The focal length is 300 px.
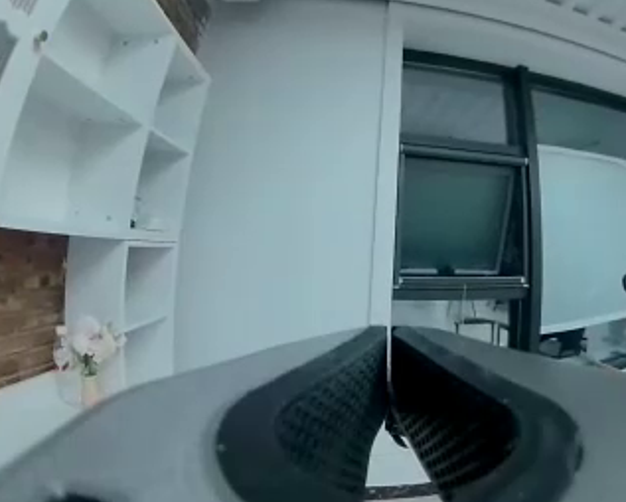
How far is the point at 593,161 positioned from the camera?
1538 mm

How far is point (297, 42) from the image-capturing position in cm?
138.5

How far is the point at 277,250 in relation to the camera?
4.609 feet

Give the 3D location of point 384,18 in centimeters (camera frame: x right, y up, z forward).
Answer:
(35.3, 131.3, 133.6)

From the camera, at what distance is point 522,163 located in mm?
1525

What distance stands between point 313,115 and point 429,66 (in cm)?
102.0

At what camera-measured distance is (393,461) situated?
56.07 inches

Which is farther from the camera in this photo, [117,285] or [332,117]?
[332,117]

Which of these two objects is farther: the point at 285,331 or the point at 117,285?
the point at 285,331

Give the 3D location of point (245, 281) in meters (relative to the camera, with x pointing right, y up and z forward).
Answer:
(-0.308, -0.143, 1.422)

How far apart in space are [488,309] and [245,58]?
259.1 centimetres

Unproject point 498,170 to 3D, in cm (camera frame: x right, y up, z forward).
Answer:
(121.3, 49.6, 166.1)

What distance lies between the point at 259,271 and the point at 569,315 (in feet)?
6.49

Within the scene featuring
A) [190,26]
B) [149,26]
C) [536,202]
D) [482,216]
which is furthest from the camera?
[482,216]

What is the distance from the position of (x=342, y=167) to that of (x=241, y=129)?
1.770ft

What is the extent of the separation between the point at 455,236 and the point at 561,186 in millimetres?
875

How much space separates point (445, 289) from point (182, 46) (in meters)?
1.68

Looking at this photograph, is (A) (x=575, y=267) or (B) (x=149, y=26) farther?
(A) (x=575, y=267)

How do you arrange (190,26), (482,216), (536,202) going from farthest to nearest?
1. (482,216)
2. (536,202)
3. (190,26)

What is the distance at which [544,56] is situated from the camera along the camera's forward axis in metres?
1.33

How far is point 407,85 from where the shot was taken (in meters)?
1.73

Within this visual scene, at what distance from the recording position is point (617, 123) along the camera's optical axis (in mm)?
1524

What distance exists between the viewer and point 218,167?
1.43m
